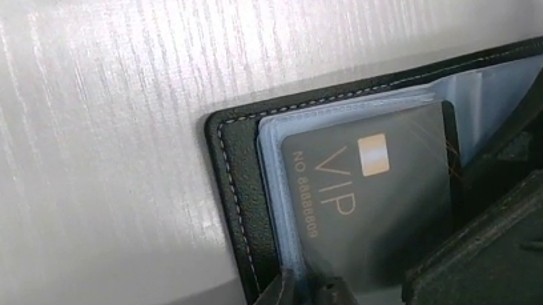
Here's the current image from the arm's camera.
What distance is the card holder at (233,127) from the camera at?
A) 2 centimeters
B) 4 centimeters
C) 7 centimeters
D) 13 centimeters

D

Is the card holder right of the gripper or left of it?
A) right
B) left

B

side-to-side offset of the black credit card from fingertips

2 centimeters right.

